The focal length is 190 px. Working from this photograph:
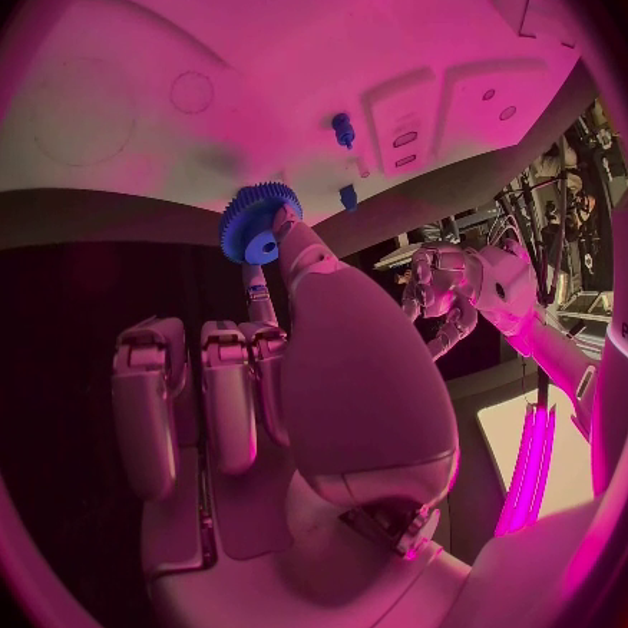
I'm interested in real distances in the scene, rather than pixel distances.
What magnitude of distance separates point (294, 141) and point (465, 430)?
2.62 m

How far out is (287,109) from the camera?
0.09 metres

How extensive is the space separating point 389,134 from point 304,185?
9.6 cm

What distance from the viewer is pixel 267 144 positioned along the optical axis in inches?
4.62

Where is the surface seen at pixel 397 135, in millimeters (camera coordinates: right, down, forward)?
(74, -122, 130)

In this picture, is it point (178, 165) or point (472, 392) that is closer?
point (178, 165)

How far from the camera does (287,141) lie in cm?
12.1

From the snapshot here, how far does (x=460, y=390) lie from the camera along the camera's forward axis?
2.27 meters

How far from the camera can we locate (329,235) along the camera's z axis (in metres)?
0.42

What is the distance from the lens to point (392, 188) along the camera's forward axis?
255mm

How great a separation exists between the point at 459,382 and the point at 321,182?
3.31 m

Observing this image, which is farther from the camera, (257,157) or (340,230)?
(340,230)

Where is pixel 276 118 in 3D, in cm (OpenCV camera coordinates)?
(-2.3, -10.1, 9.8)

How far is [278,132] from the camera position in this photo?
111mm

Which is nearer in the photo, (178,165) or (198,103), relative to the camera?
(198,103)

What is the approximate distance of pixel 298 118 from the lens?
0.10 metres

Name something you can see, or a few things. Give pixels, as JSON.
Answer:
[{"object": "board", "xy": [181, 46]}, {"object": "gear", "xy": [258, 224]}]

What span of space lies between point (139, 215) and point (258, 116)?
14.5 centimetres
